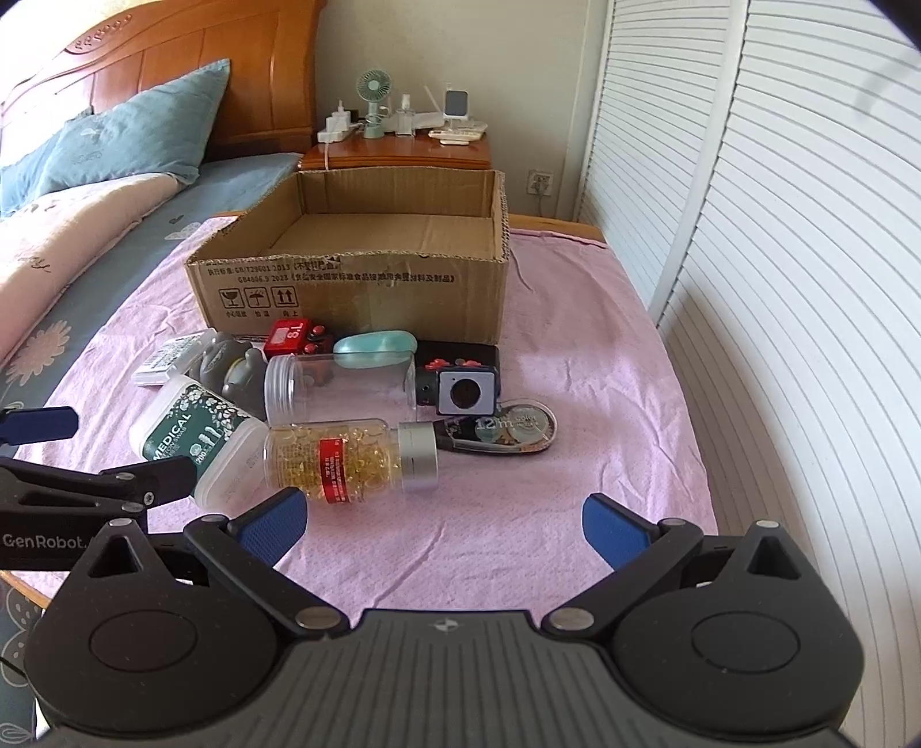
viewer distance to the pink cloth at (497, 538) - 22.7 centimetres
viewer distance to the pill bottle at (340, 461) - 21.1 centimetres
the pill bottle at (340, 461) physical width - 4.3 centimetres
